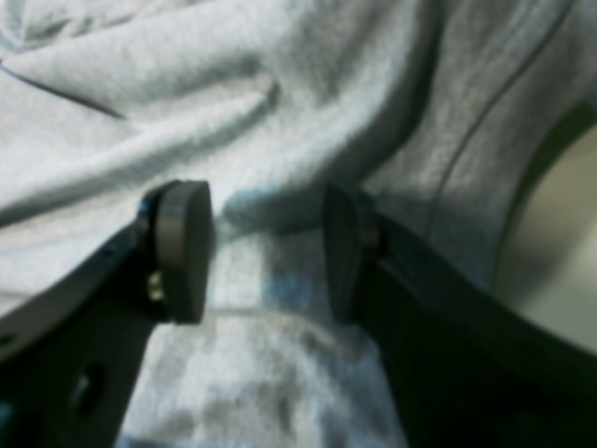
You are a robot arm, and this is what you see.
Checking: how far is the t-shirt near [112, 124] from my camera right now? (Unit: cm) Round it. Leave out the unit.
15
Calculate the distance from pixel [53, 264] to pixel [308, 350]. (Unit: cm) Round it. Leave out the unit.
12
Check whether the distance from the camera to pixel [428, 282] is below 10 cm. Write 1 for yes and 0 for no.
1
